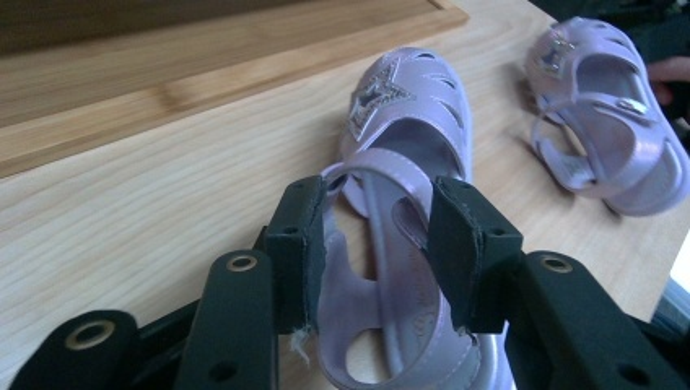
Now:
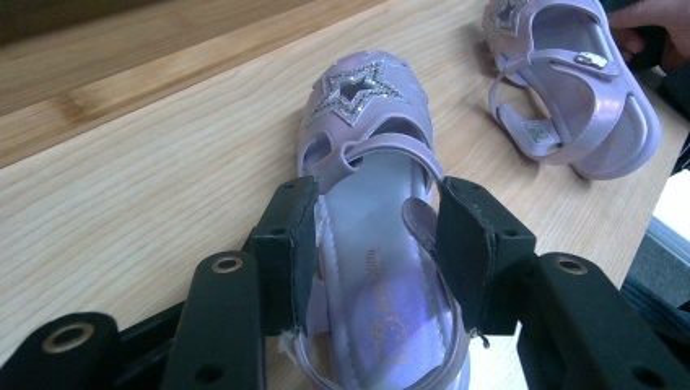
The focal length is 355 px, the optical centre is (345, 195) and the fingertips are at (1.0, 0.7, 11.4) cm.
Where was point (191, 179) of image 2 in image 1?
[266, 173]
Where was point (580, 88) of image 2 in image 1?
[619, 130]
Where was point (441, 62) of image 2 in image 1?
[486, 94]
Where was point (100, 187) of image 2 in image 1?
[187, 171]
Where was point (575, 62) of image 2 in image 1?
[617, 106]
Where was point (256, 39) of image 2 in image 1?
[324, 56]
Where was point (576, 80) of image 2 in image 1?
[617, 122]
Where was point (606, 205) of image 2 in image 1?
[636, 241]
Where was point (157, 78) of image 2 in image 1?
[239, 80]
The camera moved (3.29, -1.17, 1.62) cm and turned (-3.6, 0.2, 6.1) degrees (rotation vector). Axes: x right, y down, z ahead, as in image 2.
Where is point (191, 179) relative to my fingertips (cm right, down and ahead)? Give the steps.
Same point in image 1: (266, 173)
Lens distortion: small
Corrected for the turn = (266, 173) rotated by (3.6, -0.2, -6.1) degrees = (261, 159)
Disparity in x = 261 - 191 = 70 px
Pixels from centre = 261 - 345 = -84 px
Depth = (focal length * move right - pixels from centre * move ahead) / disparity = (355 * 3.29 - (-84) * 1.62) / 70 = (1167.95 - (-136.08)) / 70 = 1304.03 / 70 = 18.6 cm
Right of the camera = (x - centre x) * depth / focal length = (191 - 345) * 18.6 / 355 = -8.1 cm
Down from the camera = (y - centre y) * depth / focal length = (179 - 195) * 18.6 / 355 = -0.8 cm
Offset = (right, down, depth) - fingertips = (-8.1, -0.8, 18.6) - (1.0, 0.7, 11.4) = (-9.1, -1.5, 7.2) cm
Between the fingers? no
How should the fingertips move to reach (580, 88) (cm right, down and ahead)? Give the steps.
Same point in image 1: (619, 130)
Lens distortion: small
Corrected for the turn = (619, 130) rotated by (3.6, -0.2, -6.1) degrees = (612, 78)
Disparity in x = 612 - 580 = 32 px
Pixels from centre = 612 - 345 = 267 px
Depth = (focal length * move right - pixels from centre * move ahead) / disparity = (355 * 3.29 - 267 * 1.62) / 32 = (1167.95 - 432.54) / 32 = 735.41 / 32 = 23.0 cm
Right of the camera ≈ 15.4 cm
Down from the camera ≈ -7.0 cm
Offset = (right, down, depth) - fingertips = (15.4, -7.0, 23.0) - (1.0, 0.7, 11.4) = (14.4, -7.7, 11.6) cm
Between the fingers? no
